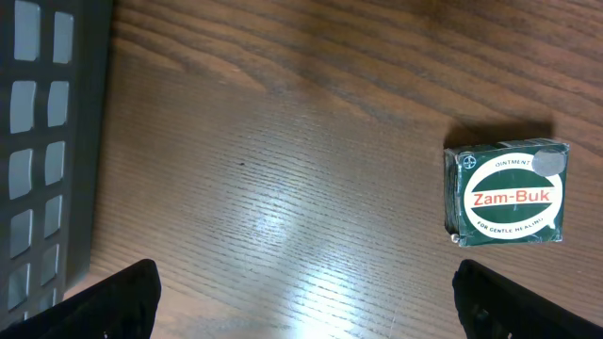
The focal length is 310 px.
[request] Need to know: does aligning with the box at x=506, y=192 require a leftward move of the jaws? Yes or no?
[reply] no
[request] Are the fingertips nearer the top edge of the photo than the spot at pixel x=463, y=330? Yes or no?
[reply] yes
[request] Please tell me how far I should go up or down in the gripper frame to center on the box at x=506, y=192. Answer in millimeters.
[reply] 21 millimeters down
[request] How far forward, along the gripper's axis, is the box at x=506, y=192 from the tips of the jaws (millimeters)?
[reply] approximately 90 millimeters
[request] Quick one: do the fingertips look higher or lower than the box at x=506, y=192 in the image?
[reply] lower
